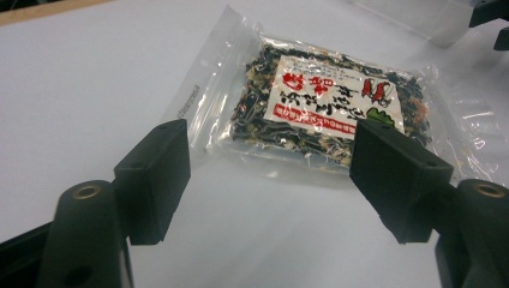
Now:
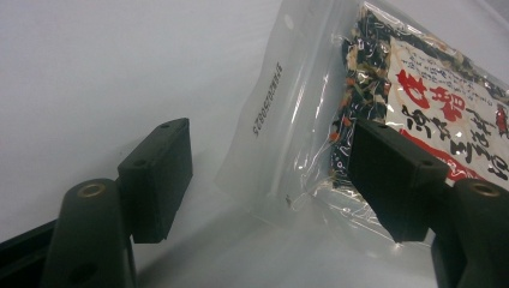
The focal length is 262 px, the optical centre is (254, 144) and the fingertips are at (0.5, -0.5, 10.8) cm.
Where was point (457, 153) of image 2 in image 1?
[321, 110]
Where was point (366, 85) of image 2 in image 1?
[259, 86]
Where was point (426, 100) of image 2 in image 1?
[301, 85]
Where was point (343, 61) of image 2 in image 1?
[245, 76]
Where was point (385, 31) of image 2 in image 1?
[277, 53]
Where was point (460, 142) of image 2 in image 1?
[323, 104]
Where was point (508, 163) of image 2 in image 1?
[364, 111]
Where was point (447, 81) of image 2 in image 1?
[321, 72]
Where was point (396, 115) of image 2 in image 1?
[276, 97]
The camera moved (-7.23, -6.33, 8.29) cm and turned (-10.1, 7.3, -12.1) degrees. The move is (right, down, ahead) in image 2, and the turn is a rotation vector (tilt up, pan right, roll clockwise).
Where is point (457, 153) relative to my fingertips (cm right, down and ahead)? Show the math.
Same point in image 1: (321, 110)
Lens distortion: small
Corrected for the turn = (321, 110) rotated by (10.1, -7.3, 12.1) degrees = (299, 75)
Parallax in x = 299 - 457 = -158 px
Pixels from centre = 299 - 254 = 45 px
Depth = (focal length * move right - pixels from centre * move ahead) / parallax = (262 * (-7.23) - 45 * 8.29) / (-158) = (-1894.26 - 373.05) / (-158) = -2267.31 / (-158) = 14.4 cm
Right of the camera: about 11.4 cm
Down from the camera: about 0.5 cm
Offset = (right, down, depth) - fingertips = (11.4, 0.5, 14.4) - (0.5, -0.5, 10.8) = (10.9, 1.0, 3.6) cm
Between the fingers? no
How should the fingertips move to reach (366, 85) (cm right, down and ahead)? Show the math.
Same point in image 1: (259, 86)
Lens distortion: small
Corrected for the turn = (259, 86) rotated by (10.1, -7.3, 12.1) degrees = (243, 34)
Parallax in x = 243 - 366 = -123 px
Pixels from centre = 243 - 254 = -11 px
Depth = (focal length * move right - pixels from centre * move ahead) / parallax = (262 * (-7.23) - (-11) * 8.29) / (-123) = (-1894.26 - (-91.19)) / (-123) = -1803.07 / (-123) = 14.7 cm
Right of the camera = (x - centre x) * depth / focal length = (366 - 254) * 14.7 / 262 = 6.3 cm
Down from the camera = (y - centre y) * depth / focal length = (85 - 144) * 14.7 / 262 = -3.3 cm
Offset = (right, down, depth) - fingertips = (6.3, -3.3, 14.7) - (0.5, -0.5, 10.8) = (5.8, -2.8, 3.9) cm
Between the fingers? no
